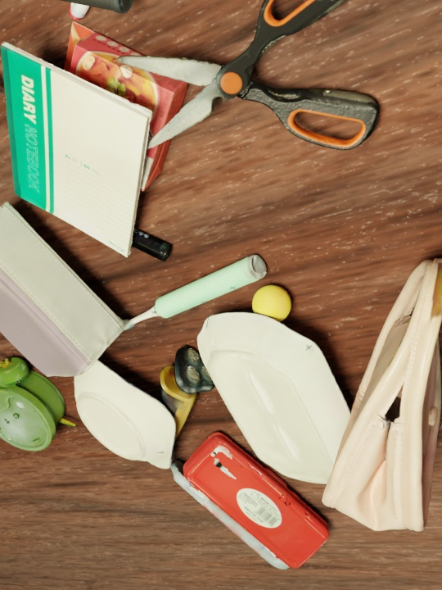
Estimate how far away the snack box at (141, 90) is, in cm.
71.6
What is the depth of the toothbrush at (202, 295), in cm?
83.5
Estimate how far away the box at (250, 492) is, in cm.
98.9
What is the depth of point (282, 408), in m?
0.82
